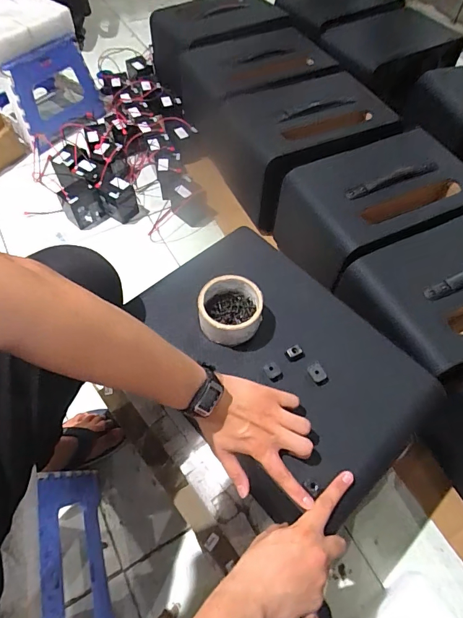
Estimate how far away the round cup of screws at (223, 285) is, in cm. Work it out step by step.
Opposite edges: (231, 274), (231, 346)
Actual span ≈ 10.2 cm
Apparent span = 346 − 274 = 72 px
Focal length ≈ 390 px
Depth = focal length × actual span / apparent span = 390 × 10.2 / 72 = 55.2 cm
